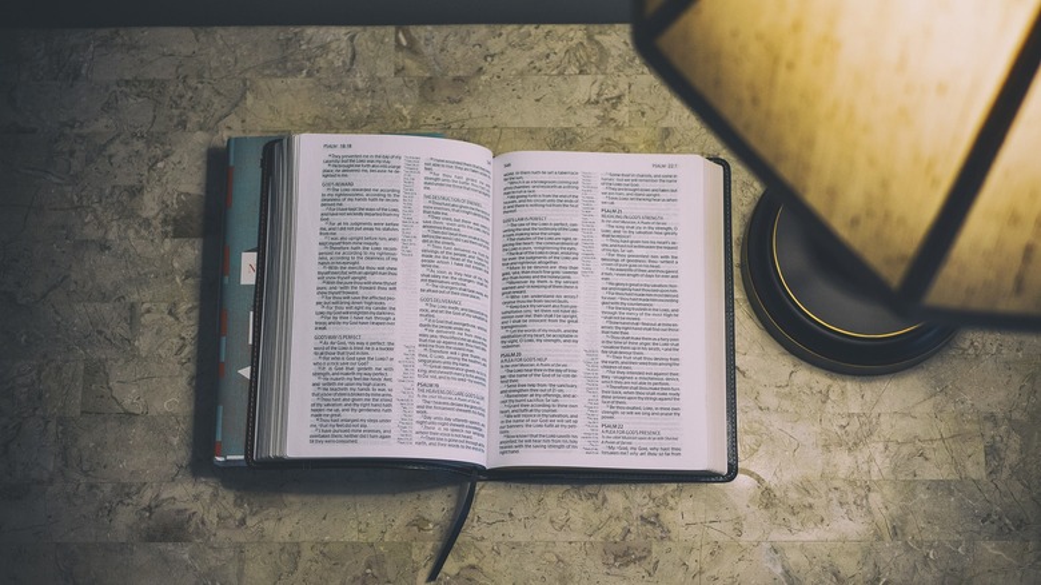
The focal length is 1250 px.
As the crow flies, the round metal lamp base at [824, 303] to the open bible at [494, 311] is 21.4 centimeters.
The camera sees the round metal lamp base at [824, 303] at a depth of 80.9 centimeters.
From the viewpoint of this photo, the point at [51, 424] is 84.3 centimeters away.
The z-distance from the camera to the open bible is 82.6 centimeters.
The camera depth at the point at [286, 331] is 81.3 centimeters.
From the lens, the bible page at [391, 298] is about 81.1 centimeters away.
The camera depth at the point at [561, 357] is 82.2 centimeters.
Seen from the camera, the point at [631, 78] lies at a depth of 87.9 centimeters.
